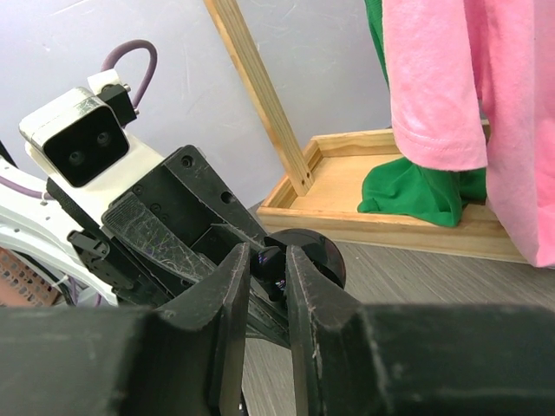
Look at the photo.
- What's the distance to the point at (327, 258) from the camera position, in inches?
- Approx. 6.1 in.
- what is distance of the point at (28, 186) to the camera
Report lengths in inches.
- Approx. 14.0 in.
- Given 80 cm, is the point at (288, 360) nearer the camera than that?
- Yes.
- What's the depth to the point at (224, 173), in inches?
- Approx. 28.2 in.
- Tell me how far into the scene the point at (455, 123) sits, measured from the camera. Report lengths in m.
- Approx. 0.208 m.
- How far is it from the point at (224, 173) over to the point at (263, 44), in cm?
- Approx. 26.0 cm.
